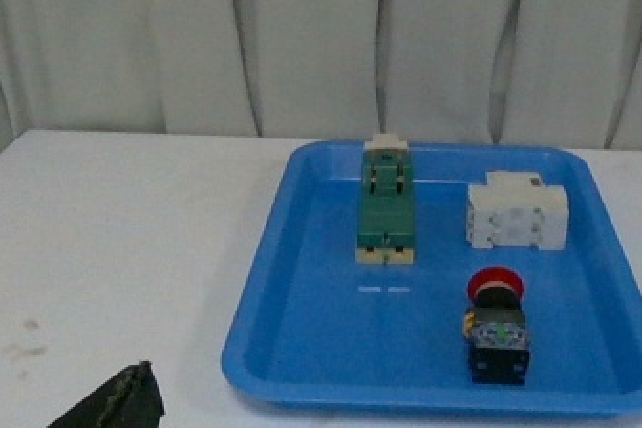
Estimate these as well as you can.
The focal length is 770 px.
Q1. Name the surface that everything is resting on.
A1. A white tabletop

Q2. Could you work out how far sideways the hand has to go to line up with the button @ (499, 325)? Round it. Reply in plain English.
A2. The lateral offset of the button @ (499, 325) from the gripper fingertips is 6 cm to the right.

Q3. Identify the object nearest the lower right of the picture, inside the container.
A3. It is a push-button switch with a red mushroom-shaped head and a black body.

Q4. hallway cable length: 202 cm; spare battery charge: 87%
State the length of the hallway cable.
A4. 202 cm

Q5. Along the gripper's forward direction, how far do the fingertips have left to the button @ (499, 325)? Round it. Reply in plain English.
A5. Only counting the approach direction, the button @ (499, 325) is forward of the fingertip plane by 29 cm.

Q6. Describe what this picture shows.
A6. A blue tray on a white table holds a green and cream electrical part, a white boxy module and a red-topped push button, with pale pleated fabric behind and a dark gripper tip at the lower left.

